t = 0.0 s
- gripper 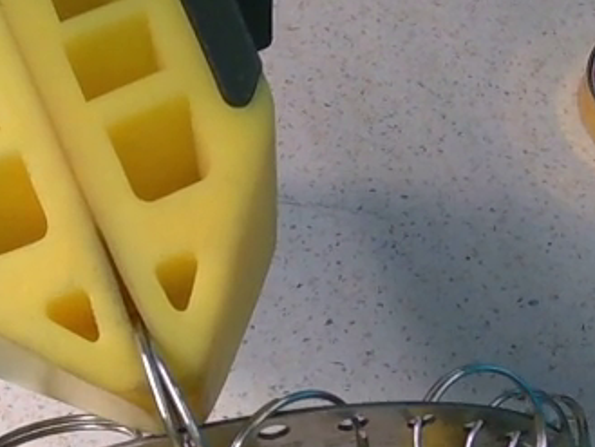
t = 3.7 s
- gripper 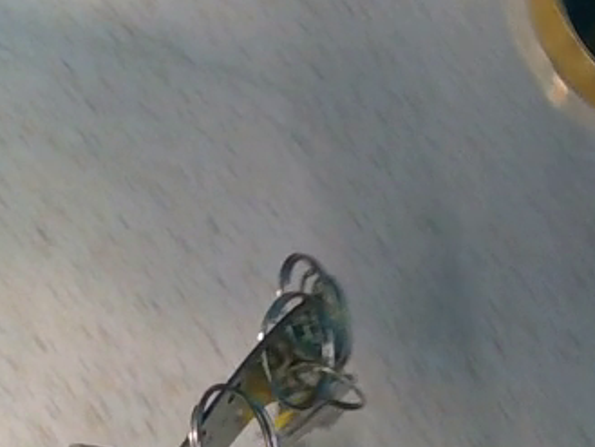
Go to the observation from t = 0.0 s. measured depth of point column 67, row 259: 7.6 cm
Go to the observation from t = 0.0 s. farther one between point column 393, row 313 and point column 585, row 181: Point column 585, row 181
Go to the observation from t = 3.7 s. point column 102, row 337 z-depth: 29.7 cm
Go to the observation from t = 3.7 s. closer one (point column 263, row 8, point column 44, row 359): Point column 44, row 359
